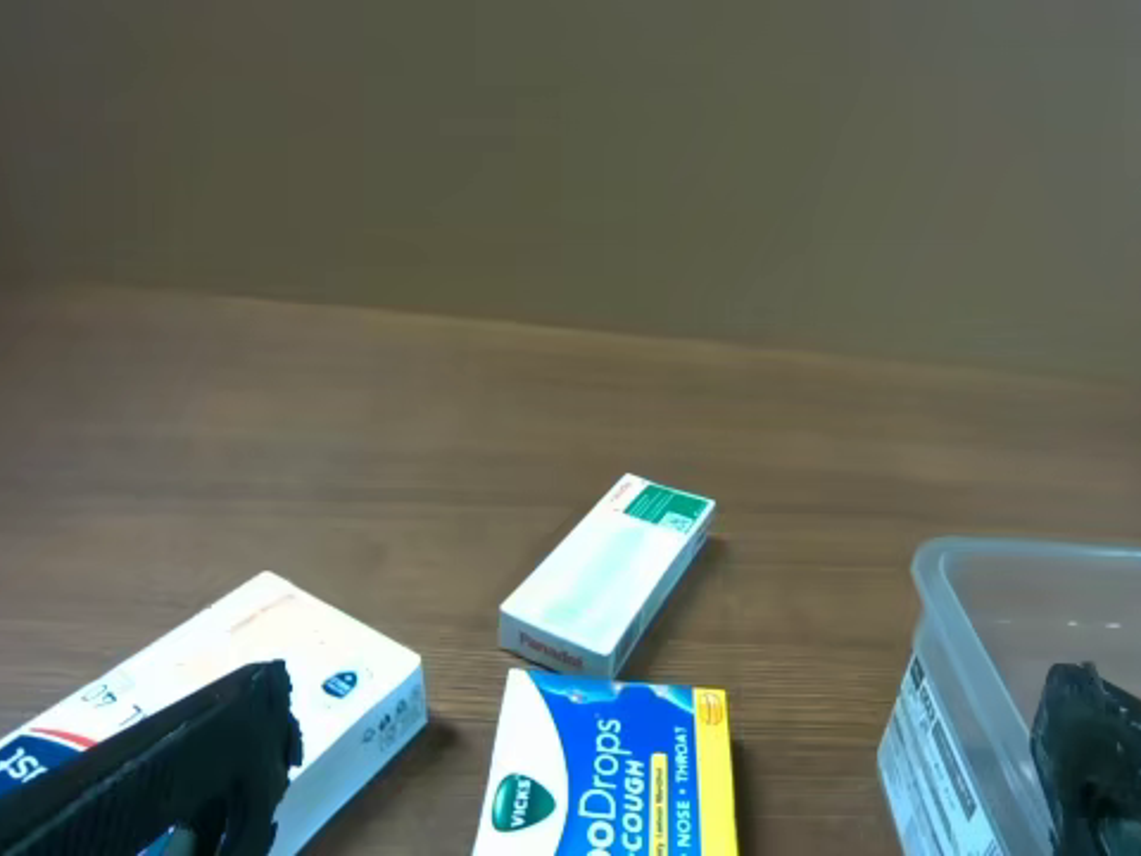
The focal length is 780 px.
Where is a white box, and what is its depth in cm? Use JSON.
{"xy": [576, 617], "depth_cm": 30.5}
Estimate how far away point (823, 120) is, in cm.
54.1
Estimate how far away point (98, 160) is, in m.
0.529
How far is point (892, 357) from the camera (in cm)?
64.4
